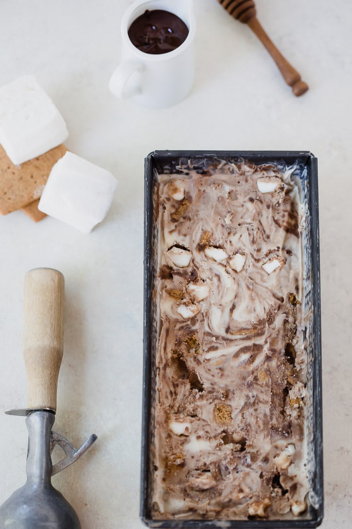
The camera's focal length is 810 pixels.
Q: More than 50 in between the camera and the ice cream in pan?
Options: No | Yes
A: No
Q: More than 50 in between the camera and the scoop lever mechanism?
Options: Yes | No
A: No
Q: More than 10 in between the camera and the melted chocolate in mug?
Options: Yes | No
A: Yes
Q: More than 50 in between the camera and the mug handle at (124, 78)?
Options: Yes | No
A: No
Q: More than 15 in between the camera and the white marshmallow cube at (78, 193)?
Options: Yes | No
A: Yes
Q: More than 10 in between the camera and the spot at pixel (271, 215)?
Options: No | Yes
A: Yes
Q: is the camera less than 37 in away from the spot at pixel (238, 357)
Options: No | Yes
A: Yes
